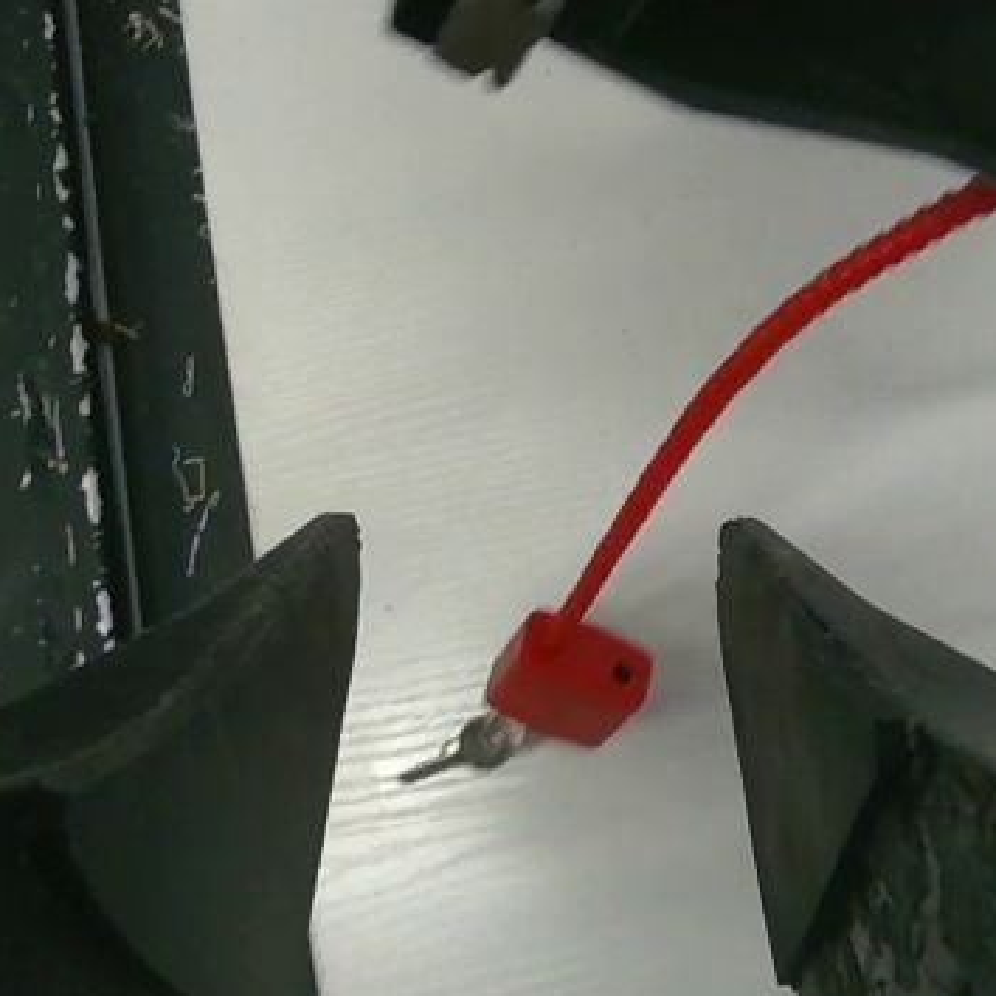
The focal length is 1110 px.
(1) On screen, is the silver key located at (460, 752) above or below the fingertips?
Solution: below
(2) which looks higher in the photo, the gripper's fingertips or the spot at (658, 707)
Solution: the gripper's fingertips
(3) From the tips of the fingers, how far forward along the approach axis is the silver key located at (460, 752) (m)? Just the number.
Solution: 0.039
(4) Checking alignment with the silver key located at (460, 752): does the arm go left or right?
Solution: left
